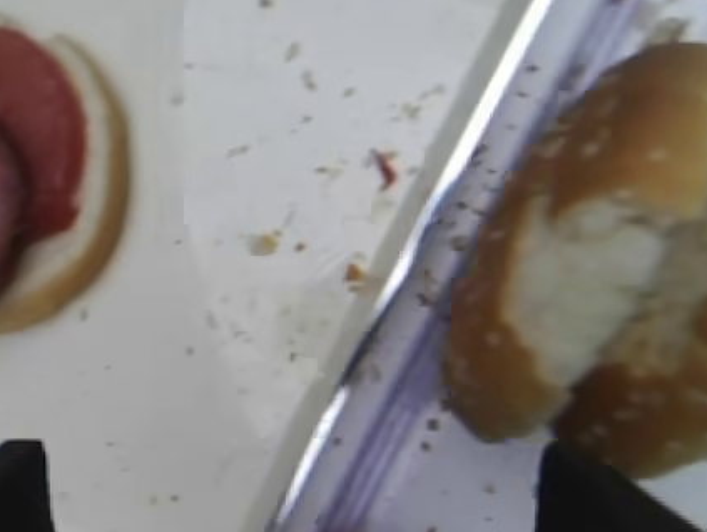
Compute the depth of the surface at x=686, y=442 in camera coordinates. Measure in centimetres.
15.0 centimetres
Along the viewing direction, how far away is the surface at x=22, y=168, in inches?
8.5 inches
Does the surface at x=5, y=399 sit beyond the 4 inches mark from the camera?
yes
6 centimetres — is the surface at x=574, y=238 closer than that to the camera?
no
